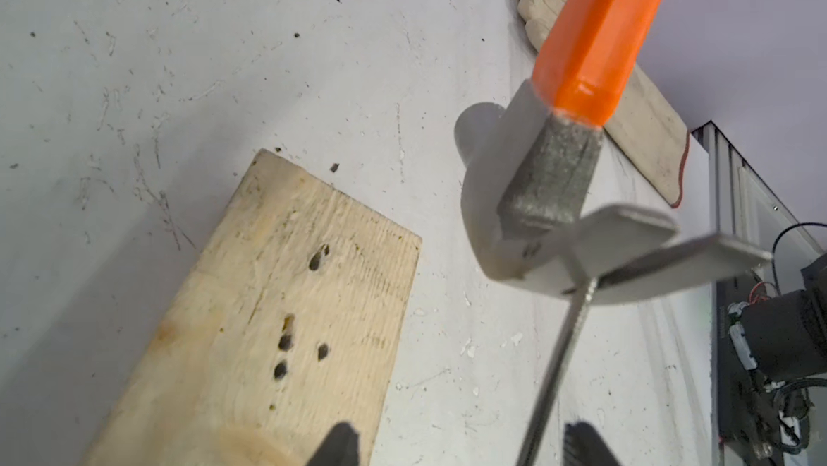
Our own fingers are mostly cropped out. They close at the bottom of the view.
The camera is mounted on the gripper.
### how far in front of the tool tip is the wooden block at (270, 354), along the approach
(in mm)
57 mm.

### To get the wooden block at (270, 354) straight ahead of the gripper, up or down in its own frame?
Down.

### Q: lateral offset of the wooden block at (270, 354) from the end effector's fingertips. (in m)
Left by 0.067 m.

